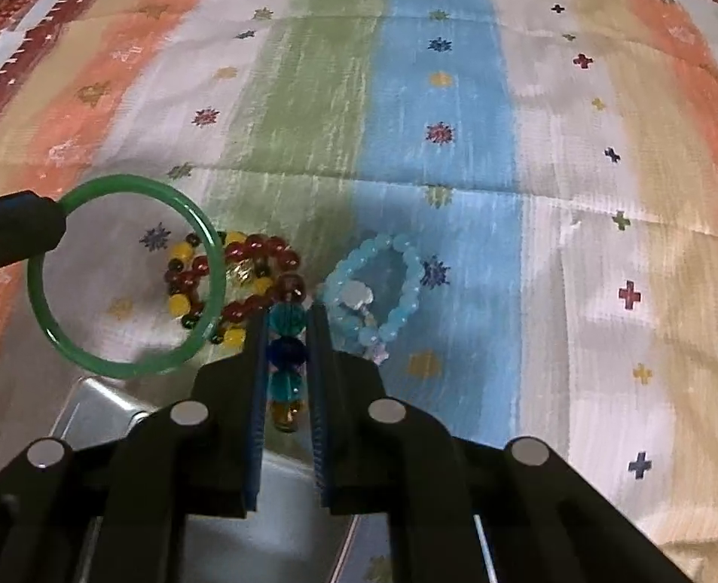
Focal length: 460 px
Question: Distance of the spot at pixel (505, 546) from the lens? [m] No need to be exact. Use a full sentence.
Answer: The estimated depth of the spot at pixel (505, 546) from the camera is 0.07m.

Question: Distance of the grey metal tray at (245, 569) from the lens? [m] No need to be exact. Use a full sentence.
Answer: The estimated depth of the grey metal tray at (245, 569) from the camera is 0.21m.

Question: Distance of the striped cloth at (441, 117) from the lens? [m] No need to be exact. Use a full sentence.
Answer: The estimated depth of the striped cloth at (441, 117) from the camera is 0.34m.

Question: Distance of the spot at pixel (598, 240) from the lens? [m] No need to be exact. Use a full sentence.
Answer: The estimated depth of the spot at pixel (598, 240) from the camera is 0.29m.

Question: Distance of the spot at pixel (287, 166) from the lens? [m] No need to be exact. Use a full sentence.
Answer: The estimated depth of the spot at pixel (287, 166) from the camera is 0.33m.

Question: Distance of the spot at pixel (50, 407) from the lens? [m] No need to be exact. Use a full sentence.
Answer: The estimated depth of the spot at pixel (50, 407) from the camera is 0.24m.

